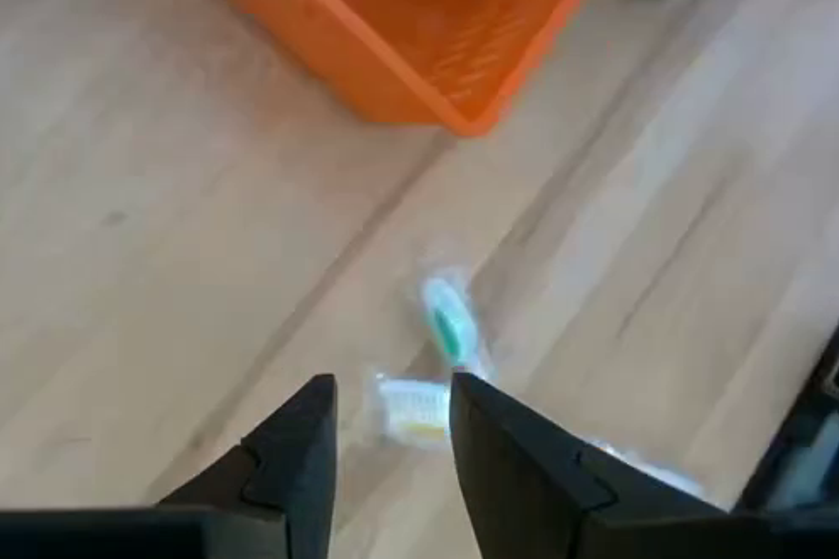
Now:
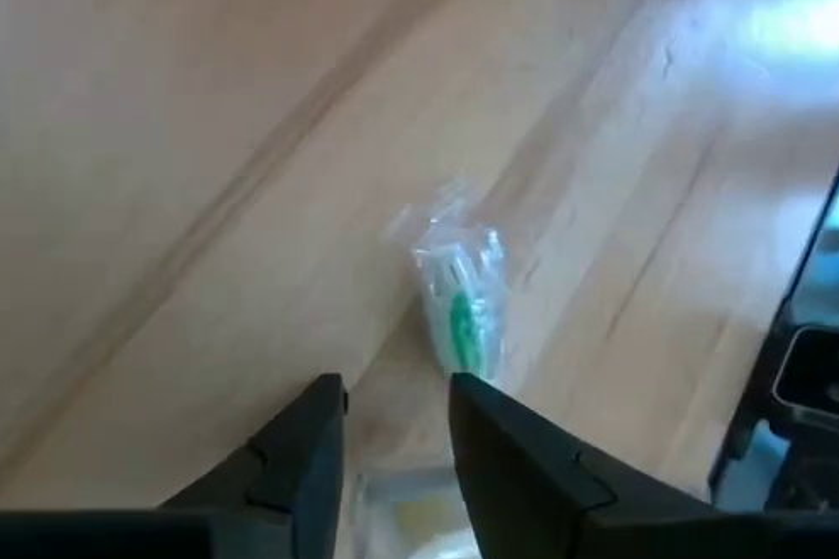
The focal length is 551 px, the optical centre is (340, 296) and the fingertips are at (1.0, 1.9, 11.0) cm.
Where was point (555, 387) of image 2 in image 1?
[567, 376]
